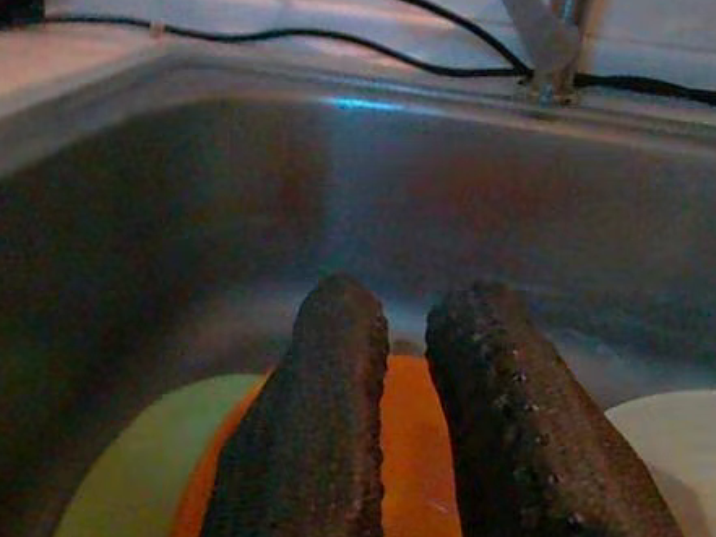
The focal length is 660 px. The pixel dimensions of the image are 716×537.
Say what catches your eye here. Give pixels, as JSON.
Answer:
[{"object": "orange plate", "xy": [411, 524]}]

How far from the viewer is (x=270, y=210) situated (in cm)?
44.5

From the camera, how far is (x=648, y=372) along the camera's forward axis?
1.460 ft

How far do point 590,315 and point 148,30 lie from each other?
1.304ft

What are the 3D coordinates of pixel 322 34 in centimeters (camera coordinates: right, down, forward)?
(-2.7, -17.9, 49.6)

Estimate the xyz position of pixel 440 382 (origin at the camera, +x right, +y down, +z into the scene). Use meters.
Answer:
(0.012, 0.017, 0.097)

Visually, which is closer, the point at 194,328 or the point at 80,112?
the point at 80,112

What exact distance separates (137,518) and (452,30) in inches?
14.89

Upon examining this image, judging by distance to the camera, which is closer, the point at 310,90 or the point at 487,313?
the point at 487,313

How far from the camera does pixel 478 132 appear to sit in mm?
420

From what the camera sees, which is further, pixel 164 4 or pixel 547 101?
pixel 164 4

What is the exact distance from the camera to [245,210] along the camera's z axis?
439 millimetres

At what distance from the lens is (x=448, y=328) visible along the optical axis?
9.6cm

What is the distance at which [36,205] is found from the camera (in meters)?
0.29

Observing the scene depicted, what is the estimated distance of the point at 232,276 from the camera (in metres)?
0.45

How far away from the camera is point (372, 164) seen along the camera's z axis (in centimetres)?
43.9

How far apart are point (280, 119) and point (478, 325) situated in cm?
36.0

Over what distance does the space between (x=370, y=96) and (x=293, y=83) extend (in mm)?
53
